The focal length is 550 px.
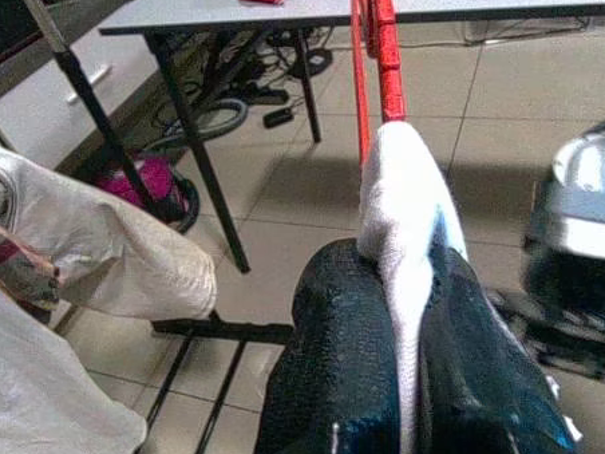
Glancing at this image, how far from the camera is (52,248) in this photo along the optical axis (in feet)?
2.200

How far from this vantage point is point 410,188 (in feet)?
0.246

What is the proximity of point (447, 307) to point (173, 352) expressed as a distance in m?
1.251

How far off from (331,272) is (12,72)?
1318mm

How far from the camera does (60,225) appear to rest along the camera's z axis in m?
0.661

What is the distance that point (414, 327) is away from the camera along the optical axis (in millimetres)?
68

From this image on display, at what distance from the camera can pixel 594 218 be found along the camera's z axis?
228mm

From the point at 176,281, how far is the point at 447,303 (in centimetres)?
74.5

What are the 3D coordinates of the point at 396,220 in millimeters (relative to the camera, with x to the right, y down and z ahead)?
(13, -1, 73)

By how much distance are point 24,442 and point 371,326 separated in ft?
2.600

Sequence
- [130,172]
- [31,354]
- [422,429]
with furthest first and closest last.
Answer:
[130,172] → [31,354] → [422,429]

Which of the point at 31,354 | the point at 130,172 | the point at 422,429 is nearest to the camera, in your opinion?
the point at 422,429

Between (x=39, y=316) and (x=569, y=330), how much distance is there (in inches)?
23.45

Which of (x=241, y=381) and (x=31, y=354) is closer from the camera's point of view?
(x=31, y=354)

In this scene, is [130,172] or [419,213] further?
[130,172]

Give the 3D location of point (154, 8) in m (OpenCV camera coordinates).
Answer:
(-0.260, -0.385, 0.974)

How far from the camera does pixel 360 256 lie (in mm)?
81

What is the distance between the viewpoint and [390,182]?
0.245 feet

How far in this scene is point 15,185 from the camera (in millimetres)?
613

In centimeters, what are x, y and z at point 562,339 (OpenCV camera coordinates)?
(12.1, 5.3, 24.4)

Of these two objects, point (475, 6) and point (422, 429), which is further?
point (475, 6)

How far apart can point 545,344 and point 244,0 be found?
82.3 centimetres

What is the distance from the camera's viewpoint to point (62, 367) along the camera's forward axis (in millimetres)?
709
